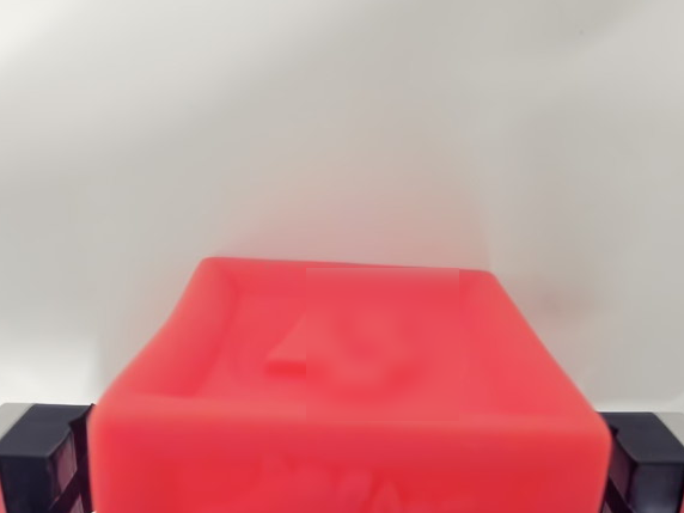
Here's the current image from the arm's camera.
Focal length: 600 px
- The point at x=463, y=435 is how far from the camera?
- The point at x=463, y=435 is at a depth of 64 mm.
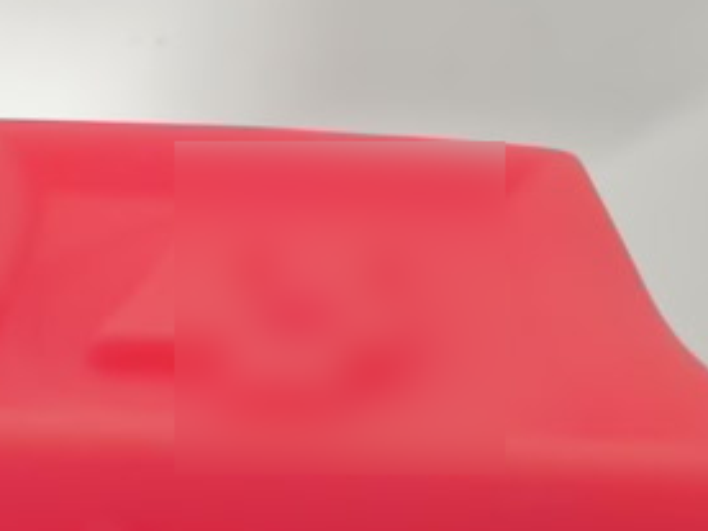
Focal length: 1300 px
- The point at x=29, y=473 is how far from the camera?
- The point at x=29, y=473 is at a depth of 68 mm.
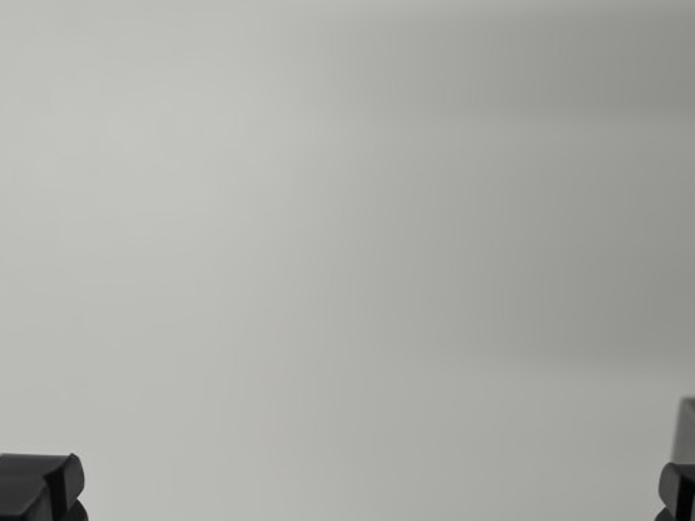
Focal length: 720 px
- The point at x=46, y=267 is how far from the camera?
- The point at x=46, y=267 is at a depth of 423 mm.
